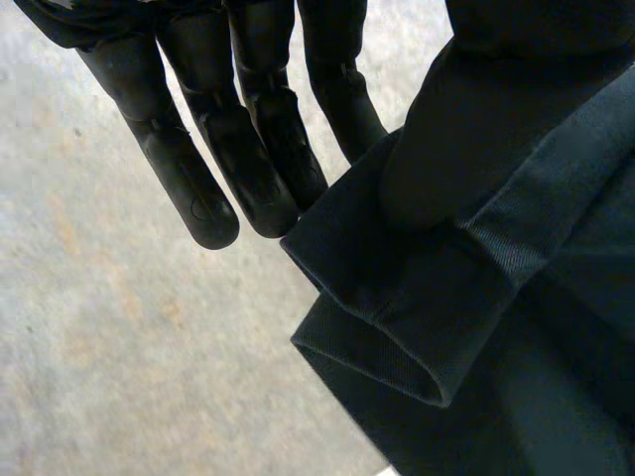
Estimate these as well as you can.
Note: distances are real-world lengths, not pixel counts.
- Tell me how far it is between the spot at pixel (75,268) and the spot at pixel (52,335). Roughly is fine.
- ~107 mm.
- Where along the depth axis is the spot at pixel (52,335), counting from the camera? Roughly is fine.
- ~594 mm.
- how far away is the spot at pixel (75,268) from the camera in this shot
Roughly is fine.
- ~615 mm.
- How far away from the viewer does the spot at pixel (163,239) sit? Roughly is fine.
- ~651 mm.
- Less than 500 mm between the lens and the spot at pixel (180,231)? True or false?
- False.
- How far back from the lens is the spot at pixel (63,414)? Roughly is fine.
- ~581 mm.
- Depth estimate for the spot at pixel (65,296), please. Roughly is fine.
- ~606 mm.
